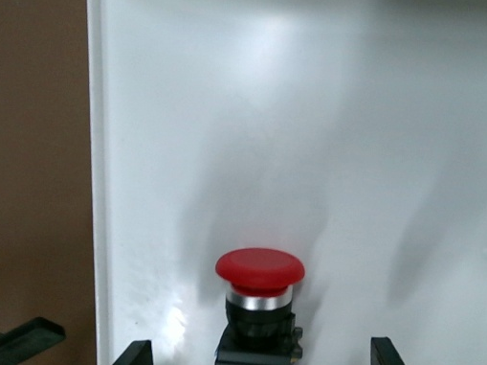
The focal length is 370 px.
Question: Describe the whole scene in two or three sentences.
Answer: A push button with a rounded red cap, a silver collar and a black base sits on a glossy white surface, near the bottom of the view. A brown area runs down the left side beyond the white surface's edge. Dark parts poke in along the bottom of the photo, some of them probably the gripper's fingers.

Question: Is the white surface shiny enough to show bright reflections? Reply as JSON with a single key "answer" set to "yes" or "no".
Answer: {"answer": "yes"}

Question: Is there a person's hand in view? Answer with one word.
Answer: No

Question: Need the left-right offset of the red button at (x=257, y=335) wrt the fingertips. I need it in inches.
Answer: left 0.1 inches

